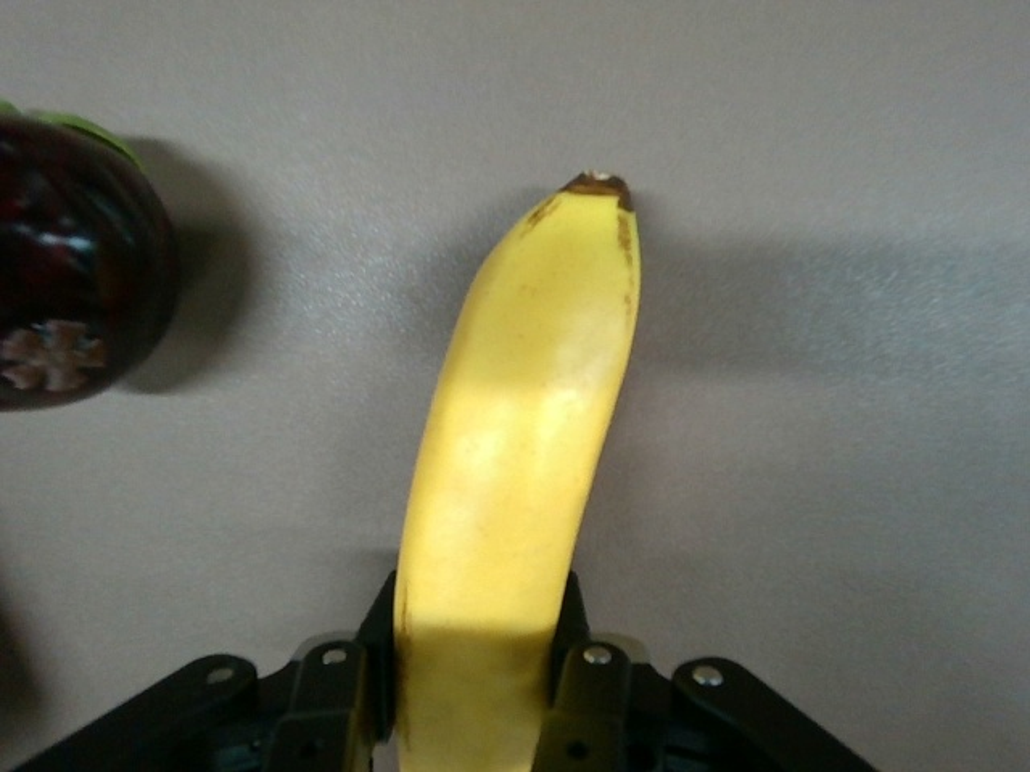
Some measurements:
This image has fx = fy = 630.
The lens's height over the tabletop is 154 millimeters.
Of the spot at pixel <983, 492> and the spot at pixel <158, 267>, the spot at pixel <158, 267> is higher.
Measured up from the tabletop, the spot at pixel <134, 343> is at 32 millimeters.
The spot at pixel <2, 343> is 49 millimeters above the tabletop.
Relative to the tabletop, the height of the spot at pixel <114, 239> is 38 millimeters.
